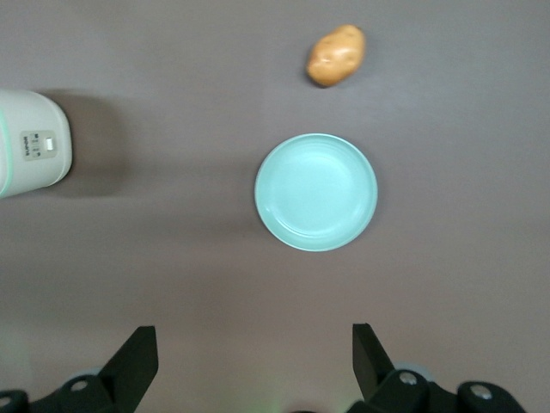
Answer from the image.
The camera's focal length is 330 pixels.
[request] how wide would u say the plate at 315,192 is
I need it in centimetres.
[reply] 20.2
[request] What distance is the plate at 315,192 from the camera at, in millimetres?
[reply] 560
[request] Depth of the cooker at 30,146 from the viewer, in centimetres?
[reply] 48.0
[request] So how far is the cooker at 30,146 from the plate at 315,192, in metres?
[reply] 0.438
